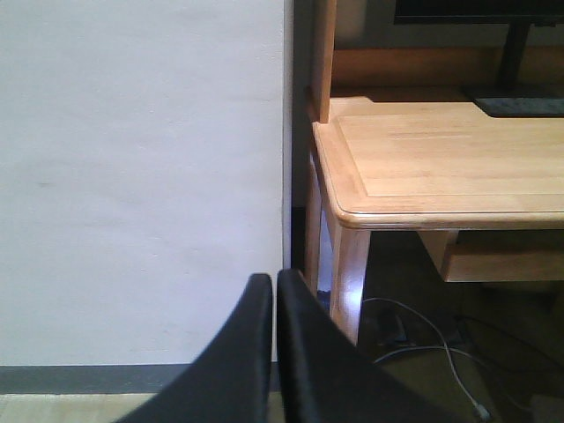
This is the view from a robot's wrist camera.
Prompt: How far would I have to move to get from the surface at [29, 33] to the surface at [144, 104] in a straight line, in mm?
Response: The real-world distance between the surface at [29, 33] and the surface at [144, 104] is approximately 197 mm.

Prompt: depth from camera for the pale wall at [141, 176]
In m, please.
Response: Relative to the camera, the pale wall at [141, 176] sits at a depth of 0.810 m.

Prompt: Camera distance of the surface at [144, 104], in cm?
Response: The distance between the lens and the surface at [144, 104] is 74.0 cm.

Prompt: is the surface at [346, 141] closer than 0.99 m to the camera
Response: Yep.

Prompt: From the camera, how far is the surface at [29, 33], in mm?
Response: Measured from the camera, the surface at [29, 33] is 681 mm away.

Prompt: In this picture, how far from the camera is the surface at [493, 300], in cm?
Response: The depth of the surface at [493, 300] is 141.3 cm.

